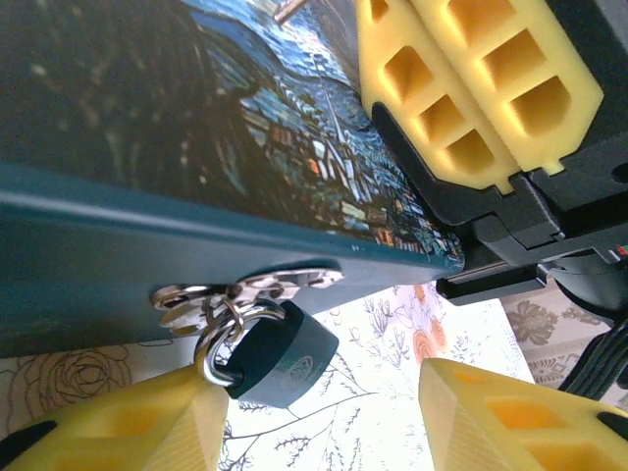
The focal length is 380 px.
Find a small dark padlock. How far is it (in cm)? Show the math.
Pixel: (282, 357)
Edges: (245, 401), (313, 319)
Span in the image = √((313 - 245)² + (401 - 319)²) = 107 px
True span ≈ 2.3 cm
Distance = focal length × true span / span in the image = 380 × 2.3 / 107 = 8.2 cm
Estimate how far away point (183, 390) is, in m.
0.075
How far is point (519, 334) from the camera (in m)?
0.575
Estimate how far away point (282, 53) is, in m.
0.072
